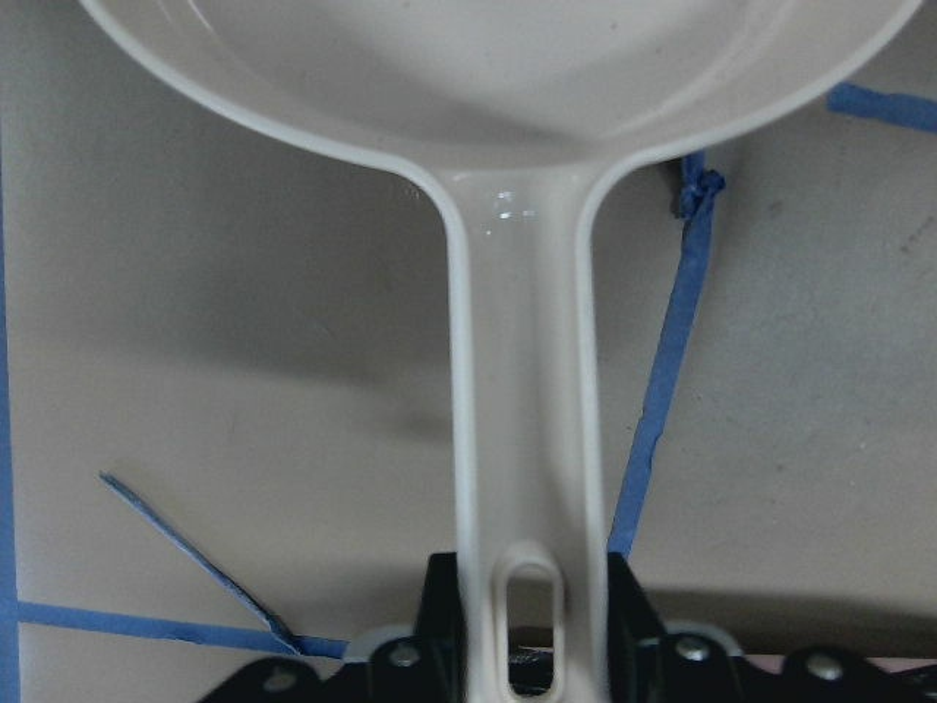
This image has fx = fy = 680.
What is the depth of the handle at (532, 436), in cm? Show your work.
True span ≈ 3.1 cm
Opposite edges: (455, 438), (597, 435)
Span in pixels = √((597 − 455)² + (438 − 435)²) = 142 px
Depth = focal length × true span ÷ span in pixels = 680 × 3.1 ÷ 142 = 14.8 cm
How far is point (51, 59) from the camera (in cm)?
21.1
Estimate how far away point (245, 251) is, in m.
0.23
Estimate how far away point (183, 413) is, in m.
0.24
